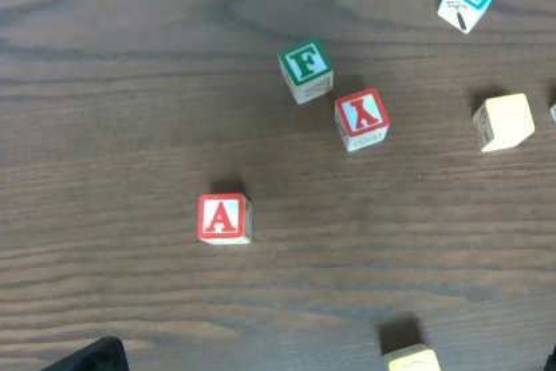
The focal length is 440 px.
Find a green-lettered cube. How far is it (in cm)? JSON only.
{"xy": [306, 63], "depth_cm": 31.1}
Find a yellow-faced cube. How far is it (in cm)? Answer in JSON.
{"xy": [413, 362], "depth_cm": 27.2}
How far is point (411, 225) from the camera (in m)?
0.320
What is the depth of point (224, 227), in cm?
28.7
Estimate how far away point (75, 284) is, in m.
0.310
